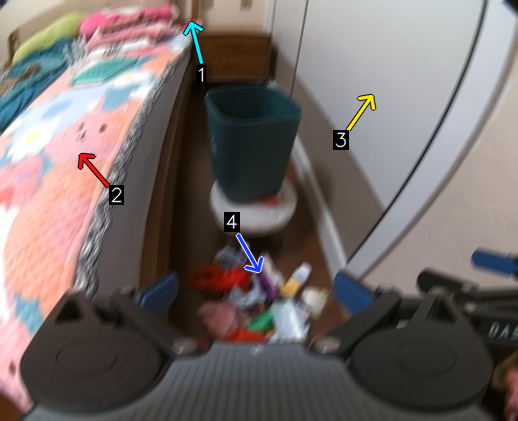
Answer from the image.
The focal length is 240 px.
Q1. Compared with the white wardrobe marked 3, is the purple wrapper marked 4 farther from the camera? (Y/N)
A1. Y

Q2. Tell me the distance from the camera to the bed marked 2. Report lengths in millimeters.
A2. 359 mm

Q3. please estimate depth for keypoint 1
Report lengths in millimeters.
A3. 1251 mm

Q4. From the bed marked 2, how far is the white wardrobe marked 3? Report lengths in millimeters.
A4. 660 mm

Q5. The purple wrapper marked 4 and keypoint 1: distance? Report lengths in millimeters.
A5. 1673 mm

